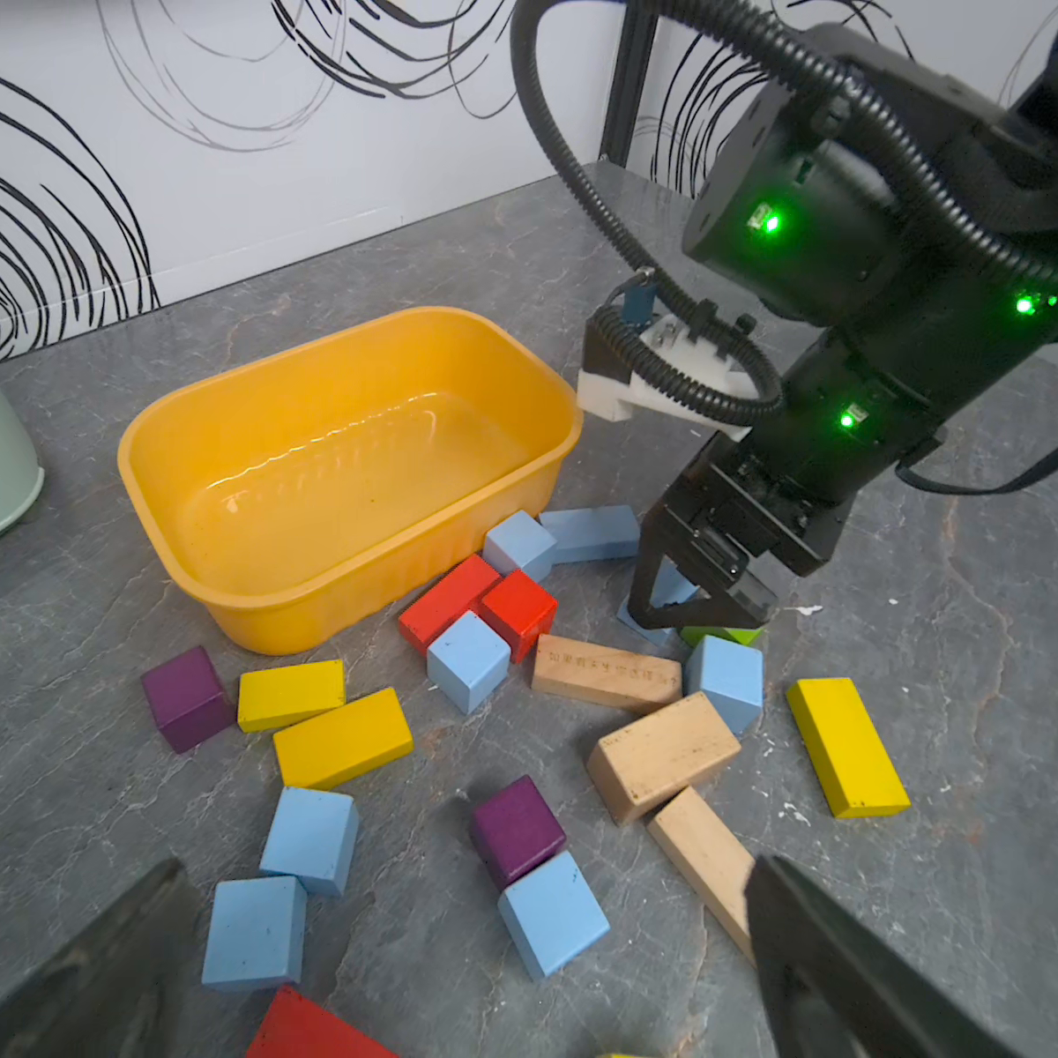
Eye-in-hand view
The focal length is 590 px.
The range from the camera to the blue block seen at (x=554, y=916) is 222 mm.
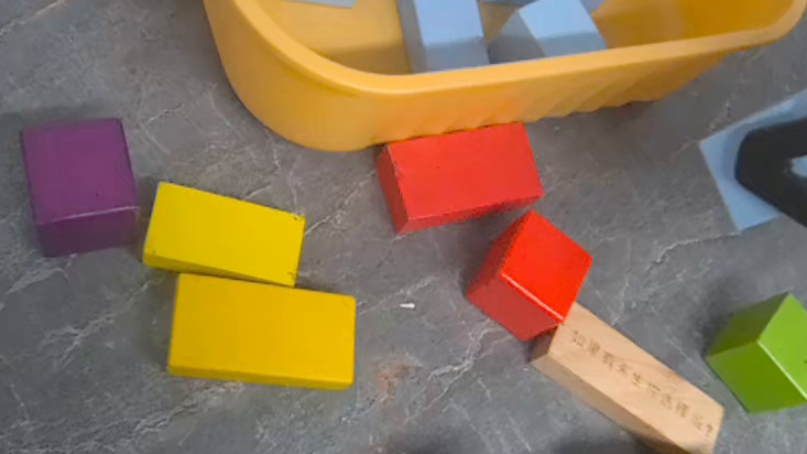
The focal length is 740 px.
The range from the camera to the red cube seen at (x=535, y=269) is 259 mm.
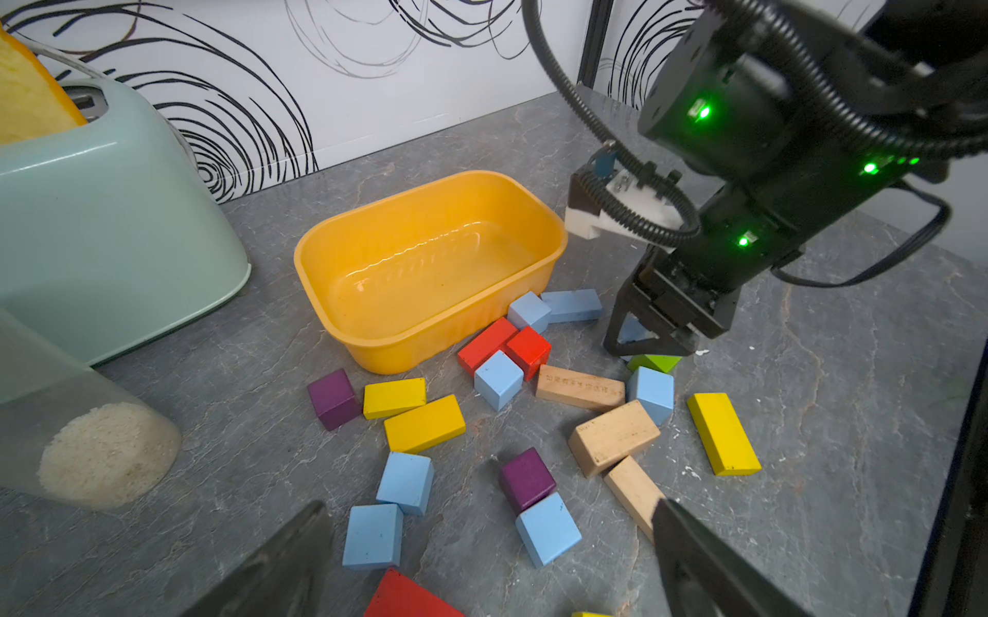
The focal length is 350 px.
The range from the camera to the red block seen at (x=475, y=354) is 315 mm.
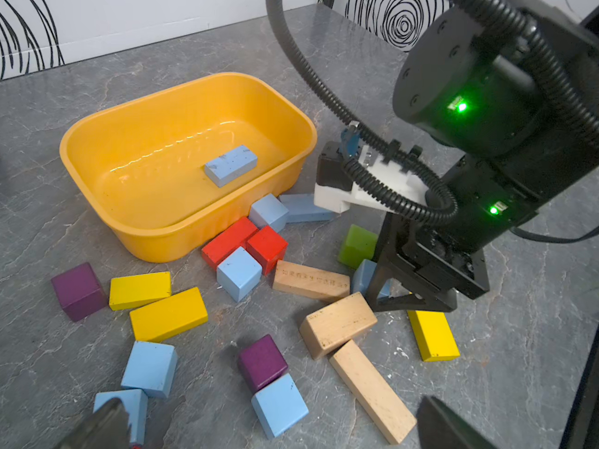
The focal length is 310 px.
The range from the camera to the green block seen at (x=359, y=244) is 319 mm.
